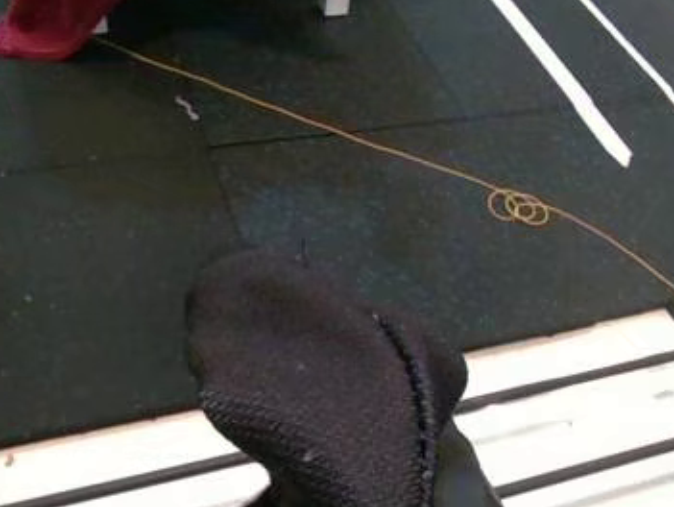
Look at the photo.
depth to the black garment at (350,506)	2.6 inches
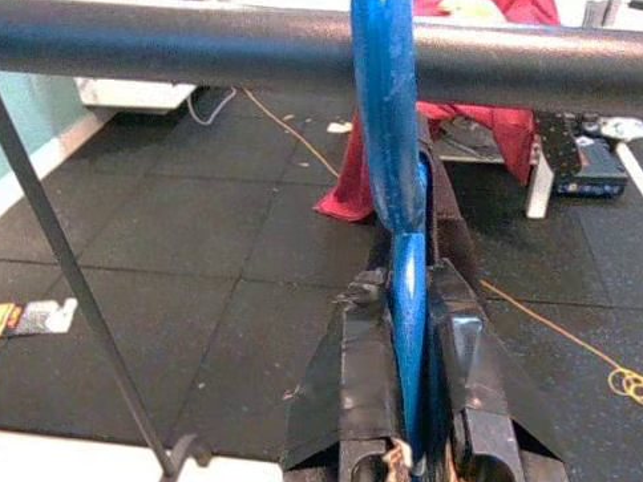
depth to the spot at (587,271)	48.9 inches
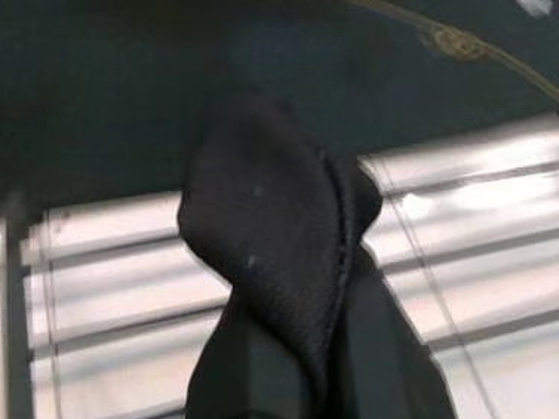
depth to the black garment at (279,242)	2.9 inches
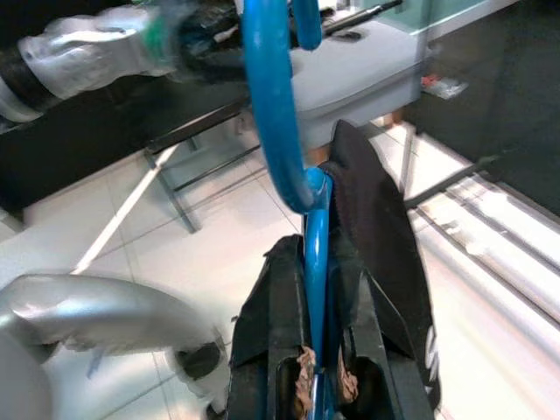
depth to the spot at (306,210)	3.0 inches
